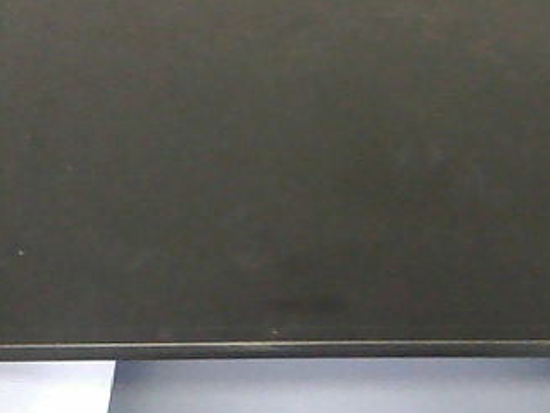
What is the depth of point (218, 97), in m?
0.66
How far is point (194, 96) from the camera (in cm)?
66.4
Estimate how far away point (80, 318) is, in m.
0.55
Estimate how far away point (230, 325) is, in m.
0.54
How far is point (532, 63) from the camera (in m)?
0.69
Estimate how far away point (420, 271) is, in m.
0.57
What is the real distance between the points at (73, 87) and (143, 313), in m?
0.21
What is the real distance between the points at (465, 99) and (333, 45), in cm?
12.1
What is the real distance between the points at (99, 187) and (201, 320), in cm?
13.4
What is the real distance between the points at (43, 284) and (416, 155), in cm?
27.8
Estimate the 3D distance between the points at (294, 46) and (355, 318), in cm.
24.8
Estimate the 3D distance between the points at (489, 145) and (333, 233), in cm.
13.8
